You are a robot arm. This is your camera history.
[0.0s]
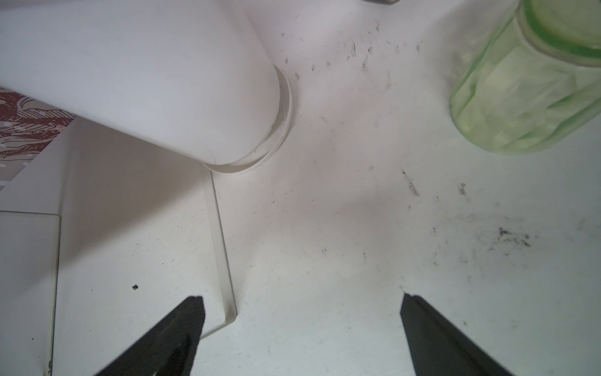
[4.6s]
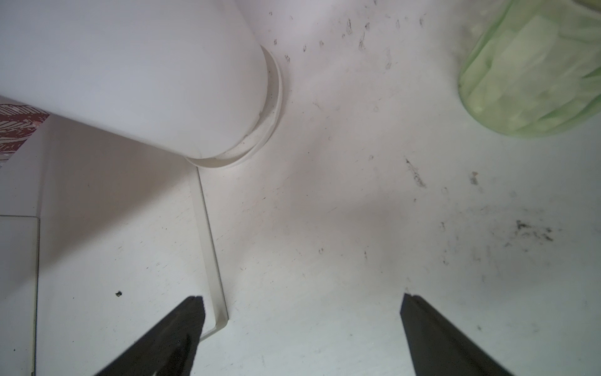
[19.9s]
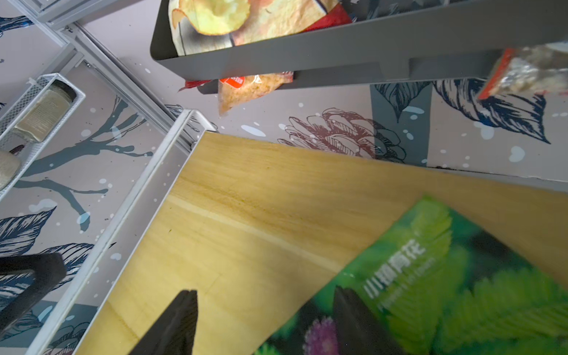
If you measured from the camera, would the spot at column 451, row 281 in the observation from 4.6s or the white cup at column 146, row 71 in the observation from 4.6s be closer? the white cup at column 146, row 71 in the observation from 4.6s
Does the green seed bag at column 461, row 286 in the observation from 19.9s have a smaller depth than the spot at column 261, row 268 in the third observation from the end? yep
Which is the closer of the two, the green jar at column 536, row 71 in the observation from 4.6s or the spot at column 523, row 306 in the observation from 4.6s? the green jar at column 536, row 71 in the observation from 4.6s
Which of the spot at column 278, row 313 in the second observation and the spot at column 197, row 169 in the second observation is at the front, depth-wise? the spot at column 278, row 313 in the second observation
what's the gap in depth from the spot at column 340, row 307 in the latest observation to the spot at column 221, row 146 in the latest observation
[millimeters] about 84 millimeters
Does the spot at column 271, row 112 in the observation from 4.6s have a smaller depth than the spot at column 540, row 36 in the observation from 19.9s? nope
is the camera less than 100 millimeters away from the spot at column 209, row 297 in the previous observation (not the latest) nope
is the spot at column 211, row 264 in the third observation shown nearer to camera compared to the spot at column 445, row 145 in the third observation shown yep
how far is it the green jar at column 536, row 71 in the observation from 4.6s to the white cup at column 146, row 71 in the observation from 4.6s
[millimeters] about 175 millimeters
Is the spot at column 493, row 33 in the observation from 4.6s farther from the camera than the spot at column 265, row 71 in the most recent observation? nope
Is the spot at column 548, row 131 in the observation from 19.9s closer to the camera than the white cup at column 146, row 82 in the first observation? nope
